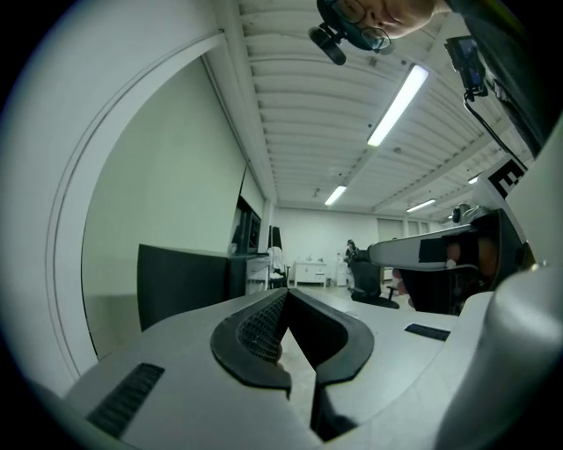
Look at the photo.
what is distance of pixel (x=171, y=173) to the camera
Approx. 29.7 inches.

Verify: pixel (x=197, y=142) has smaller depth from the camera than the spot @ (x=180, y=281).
No.

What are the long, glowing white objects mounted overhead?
Ceiling lights.

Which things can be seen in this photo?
The view includes a black and grey gripper, a person wearing glasses, ceiling lights, an office chair, a white cabinet and a pale green wall panel.

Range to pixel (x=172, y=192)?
Approx. 31.3 inches.

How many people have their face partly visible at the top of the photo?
One person.

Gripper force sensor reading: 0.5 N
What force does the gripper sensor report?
0.5 N.

